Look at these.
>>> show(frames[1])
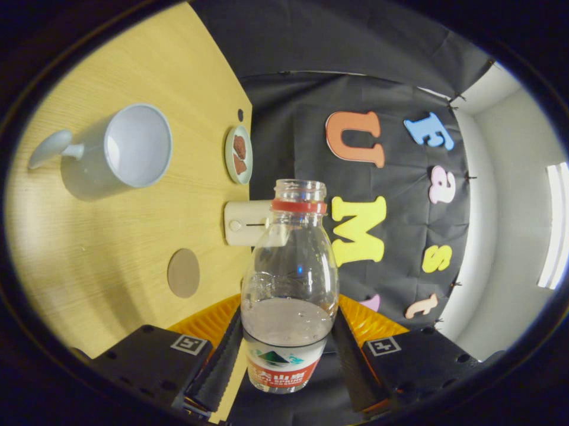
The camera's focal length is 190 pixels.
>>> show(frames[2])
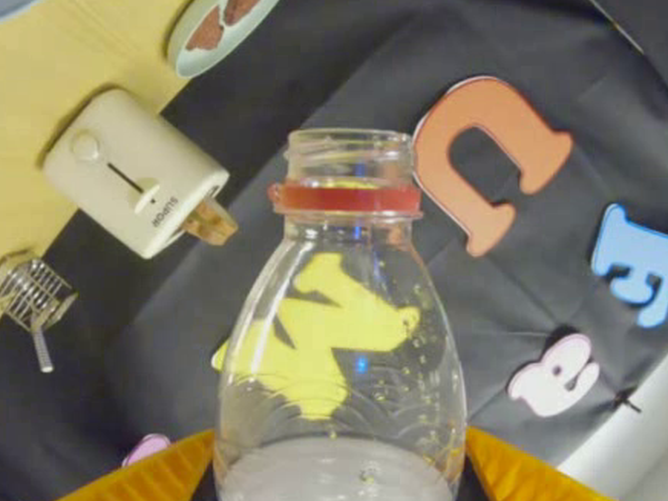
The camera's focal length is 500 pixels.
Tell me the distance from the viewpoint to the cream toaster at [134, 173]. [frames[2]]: 17.5 in.
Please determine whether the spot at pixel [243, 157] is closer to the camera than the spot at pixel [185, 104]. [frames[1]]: No.
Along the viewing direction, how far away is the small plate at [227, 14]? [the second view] 20.7 in.
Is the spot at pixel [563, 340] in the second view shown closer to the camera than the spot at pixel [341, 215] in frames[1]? No.
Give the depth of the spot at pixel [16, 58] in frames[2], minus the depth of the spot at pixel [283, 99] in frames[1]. -19.5 in.
